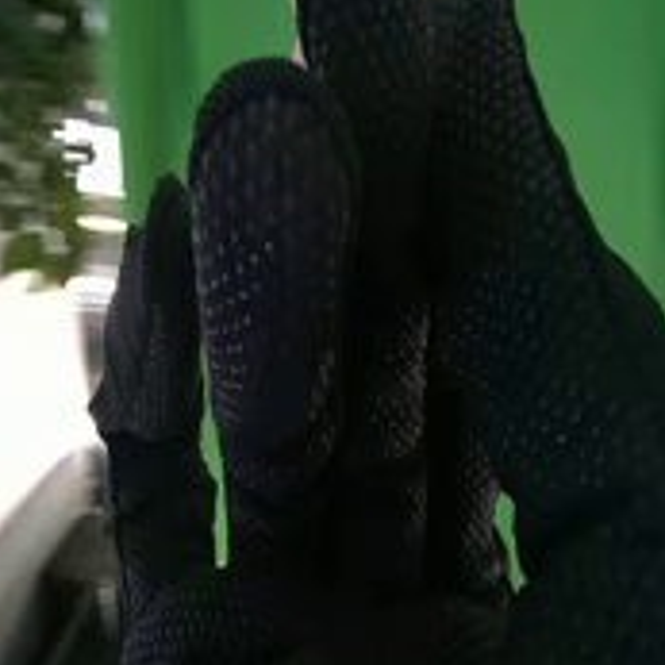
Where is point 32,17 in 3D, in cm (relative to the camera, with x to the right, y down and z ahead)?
(-168.8, -99.9, 232.6)

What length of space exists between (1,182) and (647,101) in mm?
2977

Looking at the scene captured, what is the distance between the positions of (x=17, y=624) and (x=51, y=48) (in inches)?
82.72

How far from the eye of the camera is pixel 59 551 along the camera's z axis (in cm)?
312.2

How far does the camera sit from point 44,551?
9.785 ft

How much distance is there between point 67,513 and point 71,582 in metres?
0.348

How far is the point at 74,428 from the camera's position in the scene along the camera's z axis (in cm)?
321.4

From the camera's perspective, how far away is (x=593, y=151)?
3.921ft

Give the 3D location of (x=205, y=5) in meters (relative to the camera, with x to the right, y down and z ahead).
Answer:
(-0.358, -0.517, 1.197)

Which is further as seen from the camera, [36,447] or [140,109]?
[36,447]

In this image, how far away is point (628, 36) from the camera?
1.127 metres

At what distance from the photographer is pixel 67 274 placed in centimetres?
266.6

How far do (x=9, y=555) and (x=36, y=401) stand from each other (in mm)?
575

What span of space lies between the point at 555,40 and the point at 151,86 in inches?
43.02

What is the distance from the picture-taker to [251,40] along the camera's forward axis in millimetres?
1211

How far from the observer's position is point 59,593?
300.9 centimetres

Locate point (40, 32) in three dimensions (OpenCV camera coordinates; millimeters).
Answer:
(-1663, -961, 2355)

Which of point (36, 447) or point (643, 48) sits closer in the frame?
point (643, 48)

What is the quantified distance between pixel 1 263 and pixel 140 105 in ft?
6.204

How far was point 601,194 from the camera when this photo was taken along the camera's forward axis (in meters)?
1.217
